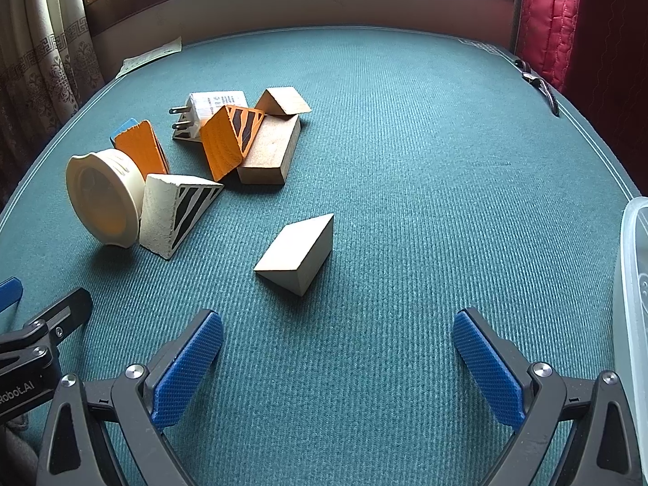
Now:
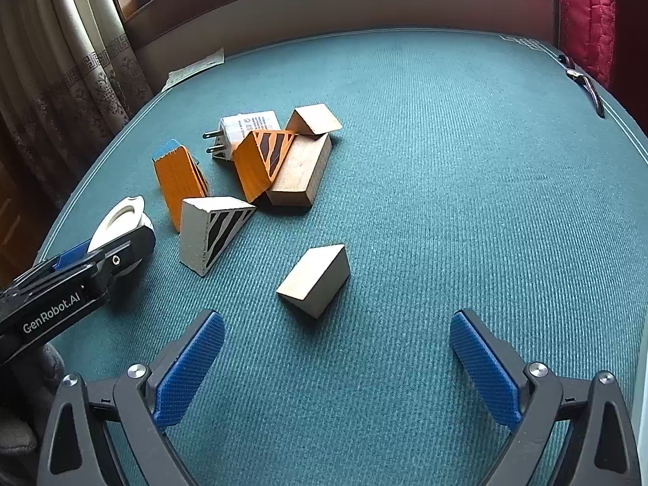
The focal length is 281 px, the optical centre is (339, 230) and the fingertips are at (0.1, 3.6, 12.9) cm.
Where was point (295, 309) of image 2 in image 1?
[276, 287]
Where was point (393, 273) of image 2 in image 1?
[375, 247]
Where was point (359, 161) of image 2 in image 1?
[330, 142]
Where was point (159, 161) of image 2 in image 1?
[120, 136]
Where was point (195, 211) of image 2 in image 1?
[162, 186]
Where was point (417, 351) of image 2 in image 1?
[410, 322]
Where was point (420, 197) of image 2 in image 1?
[394, 176]
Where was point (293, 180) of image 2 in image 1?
[265, 157]
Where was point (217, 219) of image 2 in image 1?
[186, 195]
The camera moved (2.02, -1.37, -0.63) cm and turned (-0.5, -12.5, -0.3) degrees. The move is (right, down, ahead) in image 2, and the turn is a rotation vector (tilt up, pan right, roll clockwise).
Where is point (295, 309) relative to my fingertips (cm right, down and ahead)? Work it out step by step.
In image 1: (276, 287)
Lens distortion: small
With the camera's turn undone = (276, 287) rotated by (0.5, 12.5, 0.3) degrees = (338, 283)
Parallax in x = 338 - 295 = 43 px
Pixels from centre = 338 - 339 = -1 px
Depth = (focal length * move right - pixels from centre * move ahead) / parallax = (281 * 2.02 - (-1) * (-0.63)) / 43 = (567.62 - 0.63) / 43 = 566.99 / 43 = 13.2 cm
Right of the camera: about -2.1 cm
Down from the camera: about 3.9 cm
From the fingertips = (right, down, depth) - fingertips = (-2.1, 3.9, 13.2) - (0.1, 3.6, 12.9) = (-2.2, 0.3, 0.3) cm
Between the fingers? maybe
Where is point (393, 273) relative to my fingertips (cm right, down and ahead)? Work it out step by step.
In image 1: (375, 247)
Lens distortion: small
With the camera's turn undone = (375, 247) rotated by (0.5, 12.5, 0.3) degrees = (440, 246)
Parallax in x = 440 - 393 = 47 px
Pixels from centre = 440 - 339 = 101 px
Depth = (focal length * move right - pixels from centre * move ahead) / parallax = (281 * 2.02 - 101 * (-0.63)) / 47 = (567.62 - (-63.63)) / 47 = 631.25 / 47 = 13.4 cm
Right of the camera = (x - centre x) * depth / focal length = (393 - 339) * 13.4 / 281 = 2.6 cm
Down from the camera = (y - centre y) * depth / focal length = (273 - 230) * 13.4 / 281 = 2.1 cm
From the fingertips = (right, down, depth) - fingertips = (2.6, 2.1, 13.4) - (0.1, 3.6, 12.9) = (2.5, -1.5, 0.5) cm
Between the fingers? maybe
